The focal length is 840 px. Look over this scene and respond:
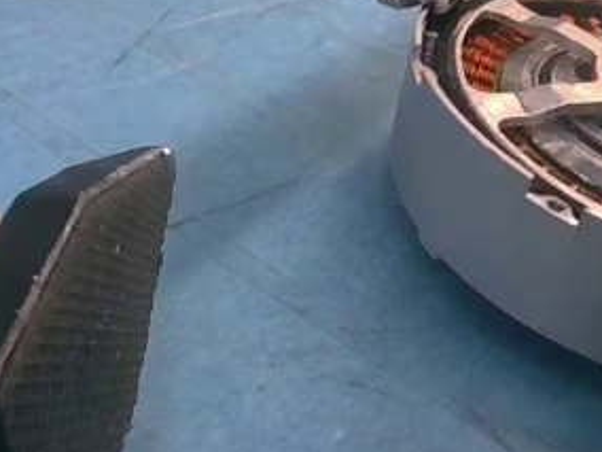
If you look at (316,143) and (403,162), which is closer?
(403,162)

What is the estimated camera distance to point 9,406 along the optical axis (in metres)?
0.063

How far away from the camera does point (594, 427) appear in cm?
12.1

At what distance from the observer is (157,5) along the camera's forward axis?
19.9 centimetres

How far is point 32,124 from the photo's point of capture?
15.8 cm

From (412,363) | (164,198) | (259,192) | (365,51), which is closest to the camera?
(164,198)

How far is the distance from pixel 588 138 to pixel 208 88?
81mm

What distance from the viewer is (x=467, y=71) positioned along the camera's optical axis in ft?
0.450

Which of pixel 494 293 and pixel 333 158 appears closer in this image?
pixel 494 293

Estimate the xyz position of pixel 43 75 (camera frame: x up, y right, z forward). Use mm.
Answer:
(31, -52, 171)

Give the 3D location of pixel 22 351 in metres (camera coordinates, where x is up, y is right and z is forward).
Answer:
(-0.009, -0.021, 0.065)

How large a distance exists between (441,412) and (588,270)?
0.028 meters

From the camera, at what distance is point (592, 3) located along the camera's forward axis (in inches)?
6.42

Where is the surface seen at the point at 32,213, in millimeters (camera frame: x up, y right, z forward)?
(1, -24, 77)

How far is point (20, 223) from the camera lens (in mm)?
76

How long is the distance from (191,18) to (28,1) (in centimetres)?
3.7

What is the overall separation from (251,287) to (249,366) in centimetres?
1.5

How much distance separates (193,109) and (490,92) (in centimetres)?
6.2

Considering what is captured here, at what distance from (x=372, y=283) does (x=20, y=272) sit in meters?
0.075

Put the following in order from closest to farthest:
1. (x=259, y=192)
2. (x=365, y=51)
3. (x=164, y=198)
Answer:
(x=164, y=198) < (x=259, y=192) < (x=365, y=51)

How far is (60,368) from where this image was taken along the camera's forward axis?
2.86 inches

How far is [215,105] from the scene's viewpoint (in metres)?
0.170
